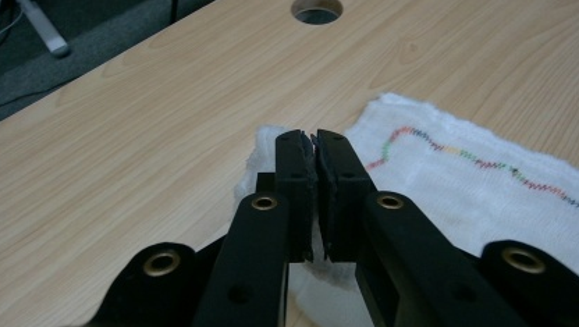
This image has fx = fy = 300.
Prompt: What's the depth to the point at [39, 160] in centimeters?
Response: 21.1 centimeters

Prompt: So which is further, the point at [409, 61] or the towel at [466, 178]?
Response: the point at [409, 61]

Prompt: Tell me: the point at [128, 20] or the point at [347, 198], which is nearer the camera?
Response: the point at [347, 198]

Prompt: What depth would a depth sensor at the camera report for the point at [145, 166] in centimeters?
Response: 20.6 centimeters

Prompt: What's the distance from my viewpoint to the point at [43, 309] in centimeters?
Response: 16.2 centimeters

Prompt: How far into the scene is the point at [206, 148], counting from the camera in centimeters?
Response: 21.2 centimeters

